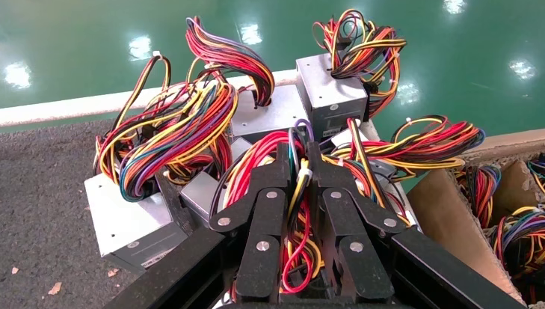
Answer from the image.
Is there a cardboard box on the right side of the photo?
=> Yes, there is.
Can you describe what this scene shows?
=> A black gripper reaches in from the bottom of the view over several silver metal boxes with bundles of colourful wires. They sit by a green, shiny floor and a dark grey surface. On the right is an open cardboard box holding more wires.
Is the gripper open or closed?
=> Nearly closed.
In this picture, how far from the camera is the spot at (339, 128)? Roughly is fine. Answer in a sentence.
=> Judging by eye, the spot at (339, 128) is 41 cm from the camera.
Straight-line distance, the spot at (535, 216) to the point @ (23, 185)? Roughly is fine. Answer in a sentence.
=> The real-world distance between the spot at (535, 216) and the point @ (23, 185) is approximately 66 cm.
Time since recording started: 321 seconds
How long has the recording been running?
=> The recording has been running for 321 seconds.
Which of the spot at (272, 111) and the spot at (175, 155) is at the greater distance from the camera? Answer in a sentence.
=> From the camera's viewpoint, the farther of the spot at (272, 111) and the spot at (175, 155) is the spot at (272, 111).
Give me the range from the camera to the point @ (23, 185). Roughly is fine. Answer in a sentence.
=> The estimated depth of the point @ (23, 185) from the camera is 49 cm.
